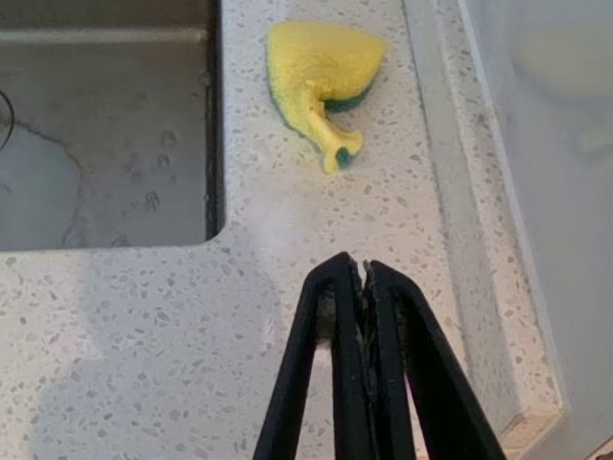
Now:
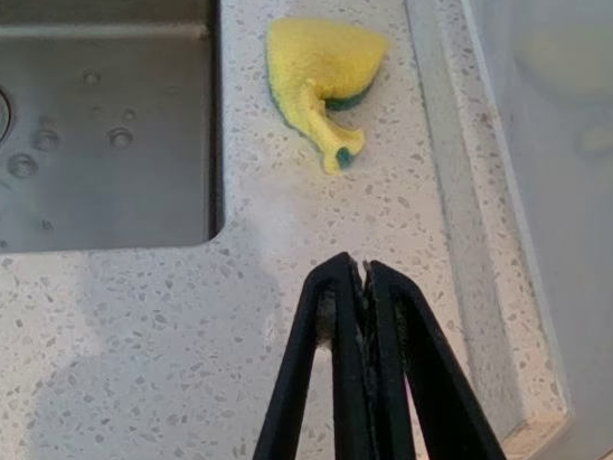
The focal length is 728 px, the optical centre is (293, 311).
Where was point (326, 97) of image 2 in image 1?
[325, 99]
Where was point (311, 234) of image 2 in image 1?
[311, 233]
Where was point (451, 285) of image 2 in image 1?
[449, 283]
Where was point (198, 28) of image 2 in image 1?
[199, 32]
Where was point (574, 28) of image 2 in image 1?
[568, 29]
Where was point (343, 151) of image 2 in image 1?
[343, 151]
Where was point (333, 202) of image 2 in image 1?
[333, 201]
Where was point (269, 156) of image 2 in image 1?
[269, 156]
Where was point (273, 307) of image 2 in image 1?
[273, 304]
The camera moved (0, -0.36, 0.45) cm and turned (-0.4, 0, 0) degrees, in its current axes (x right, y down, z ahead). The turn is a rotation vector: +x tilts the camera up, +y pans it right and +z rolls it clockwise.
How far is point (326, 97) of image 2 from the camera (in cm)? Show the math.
In image 1: (325, 99)
Lens distortion: small
Without the rotation = (325, 99) rotated by (0.4, 0, 0) degrees = (325, 93)
Disparity in y = 93 - 97 = -4 px, too small to triangulate
Estimated depth ≈ 35.5 cm
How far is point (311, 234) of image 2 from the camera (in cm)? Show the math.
In image 1: (311, 233)
Lens distortion: small
Without the rotation = (311, 233) rotated by (0.4, 0, 0) degrees = (311, 228)
Disparity in y = 228 - 234 = -6 px, too small to triangulate
Estimated depth ≈ 32.9 cm
